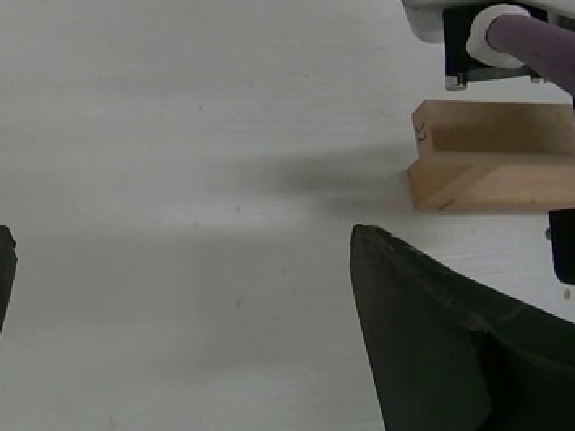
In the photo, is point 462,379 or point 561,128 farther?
point 561,128

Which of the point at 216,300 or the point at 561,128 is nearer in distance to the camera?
the point at 561,128

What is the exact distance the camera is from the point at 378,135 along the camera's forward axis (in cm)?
37.3

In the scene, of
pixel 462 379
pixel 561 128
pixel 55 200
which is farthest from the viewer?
pixel 55 200

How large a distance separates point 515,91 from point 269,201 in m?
0.176

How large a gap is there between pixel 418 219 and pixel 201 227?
4.73 inches

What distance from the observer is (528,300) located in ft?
1.189

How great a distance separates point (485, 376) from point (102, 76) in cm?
30.5

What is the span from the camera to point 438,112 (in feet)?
0.917

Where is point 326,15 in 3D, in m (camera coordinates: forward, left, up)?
(0.390, -0.024, 0.124)

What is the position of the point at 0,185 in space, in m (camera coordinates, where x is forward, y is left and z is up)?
(0.311, 0.148, 0.015)

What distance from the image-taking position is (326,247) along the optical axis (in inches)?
13.52

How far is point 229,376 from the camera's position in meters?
0.311

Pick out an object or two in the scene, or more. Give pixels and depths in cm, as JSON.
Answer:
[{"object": "bar", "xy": [498, 162], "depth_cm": 28.8}]

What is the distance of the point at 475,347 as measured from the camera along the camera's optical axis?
3.38 inches

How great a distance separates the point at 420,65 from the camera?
394 mm

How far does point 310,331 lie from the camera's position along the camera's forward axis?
0.328 metres

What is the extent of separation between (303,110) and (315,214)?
62 millimetres
